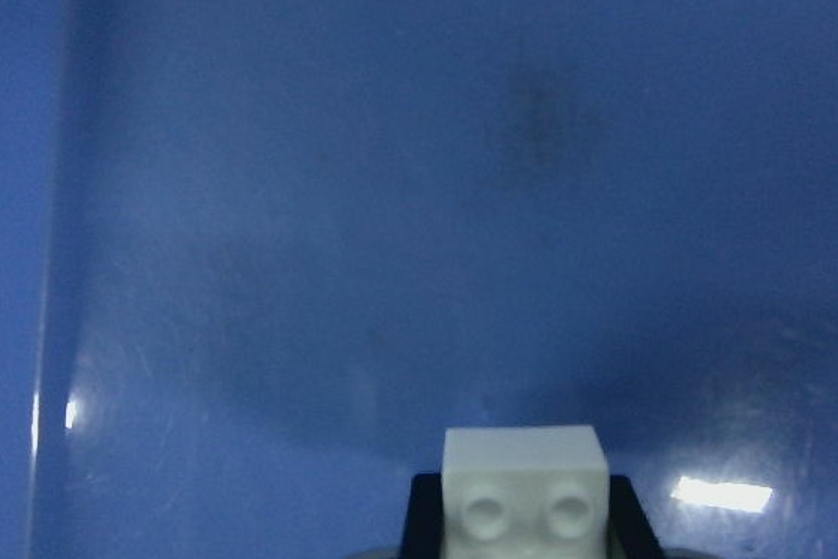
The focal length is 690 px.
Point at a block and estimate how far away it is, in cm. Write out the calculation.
Pixel: (523, 487)
Endpoints: (445, 521), (606, 521)
Size in pixels = 606 − 445 = 161 px
True size ≈ 3.1 cm
Distance from the camera = focal length × true size / size in pixels = 690 × 3.1 / 161 = 13.3 cm
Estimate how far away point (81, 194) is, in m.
0.15
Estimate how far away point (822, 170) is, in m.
0.15
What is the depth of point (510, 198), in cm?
15.4
